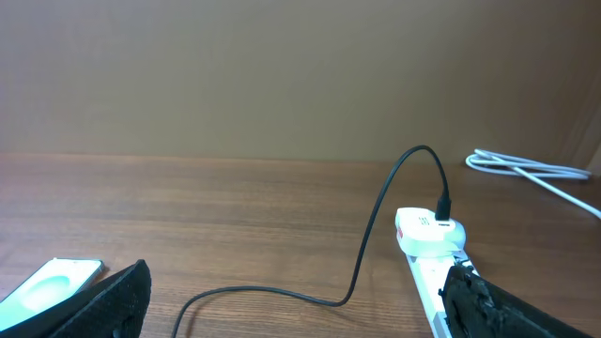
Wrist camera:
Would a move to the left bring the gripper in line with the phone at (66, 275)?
yes

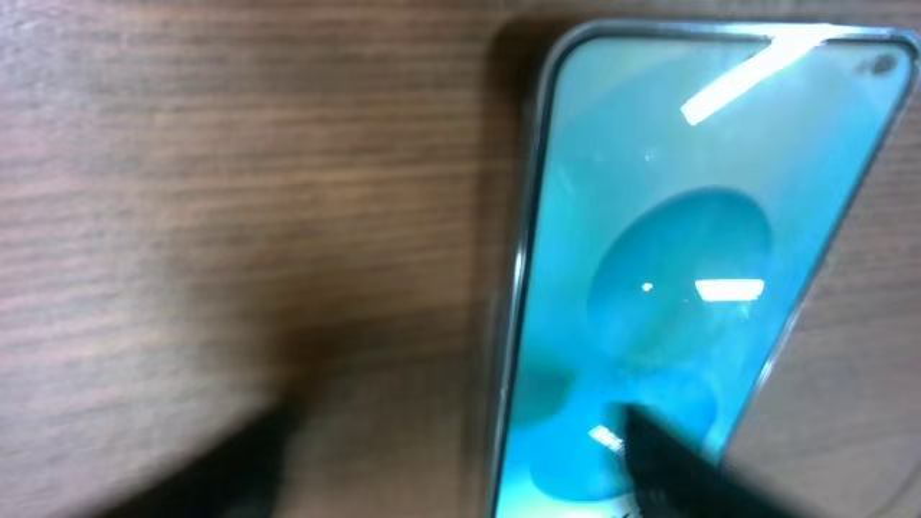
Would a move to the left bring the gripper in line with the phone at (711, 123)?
no

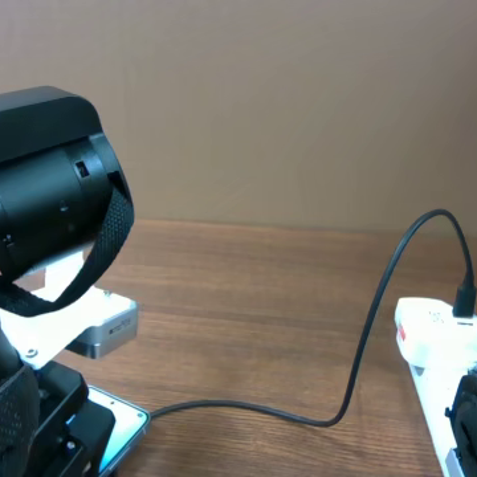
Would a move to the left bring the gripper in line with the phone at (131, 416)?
yes

